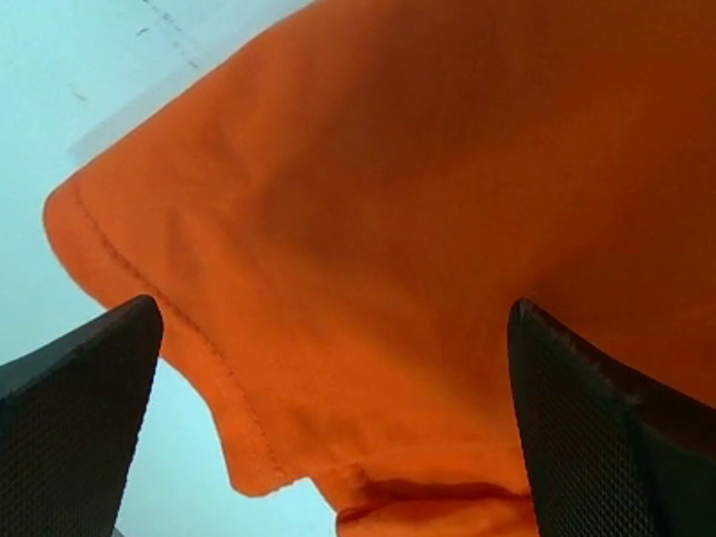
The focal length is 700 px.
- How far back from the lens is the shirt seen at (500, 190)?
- Looks like 13.4 cm.
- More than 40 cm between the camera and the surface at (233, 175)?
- no
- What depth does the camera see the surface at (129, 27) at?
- The camera is 15.7 cm from the surface at (129, 27).
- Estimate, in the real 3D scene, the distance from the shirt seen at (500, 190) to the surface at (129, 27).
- roughly 9.2 cm
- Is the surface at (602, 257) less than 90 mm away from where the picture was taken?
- no
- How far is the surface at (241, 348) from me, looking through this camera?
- Looks like 18.5 cm.
